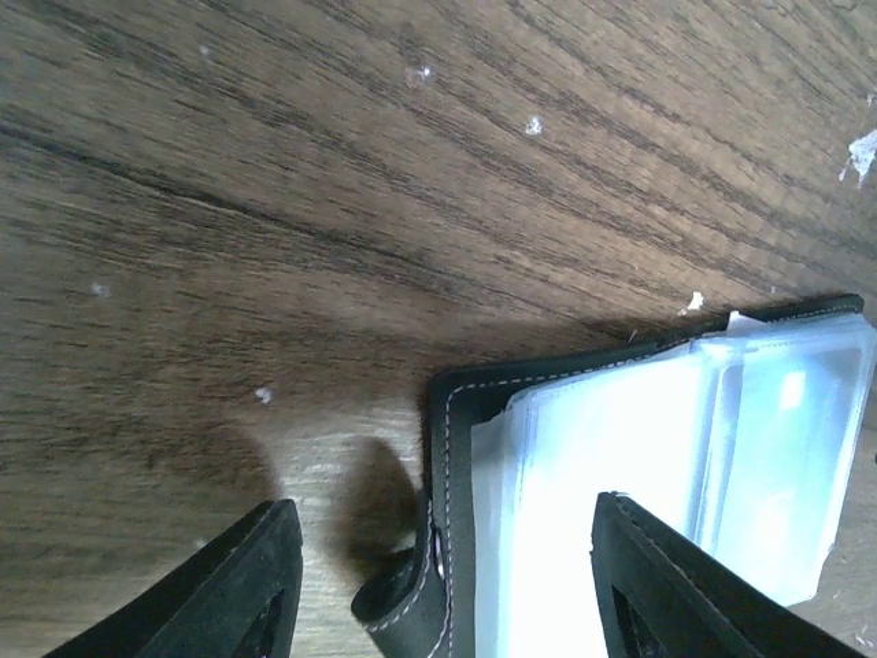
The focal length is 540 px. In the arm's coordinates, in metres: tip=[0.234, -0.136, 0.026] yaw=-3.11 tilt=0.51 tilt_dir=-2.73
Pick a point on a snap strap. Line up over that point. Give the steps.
Snap strap: pixel (403, 603)
Spot straight below the gripper: (402, 477)
Offset right in the picture ~ -0.007 m
Offset up in the picture ~ -0.018 m
Picture right, in the arm's axes = (cos(yaw), sin(yaw)) = (cos(-3.11), sin(-3.11)) = (-1.000, -0.032)
Picture up, in the arm's axes = (-sin(yaw), cos(yaw)) = (0.032, -1.000)
Move = offset right * picture right + offset up * picture up = -0.007 * (-1.000, -0.032) + (-0.018) * (0.032, -1.000) = (0.006, 0.018) m
Goal = tip + move = (0.234, -0.136) + (0.006, 0.018) = (0.240, -0.118) m
Length of the move = sqrt(0.006**2 + 0.018**2) = 0.019 m
Lined up to begin with (within 0.02 m)? 0.019 < 0.02, so yes
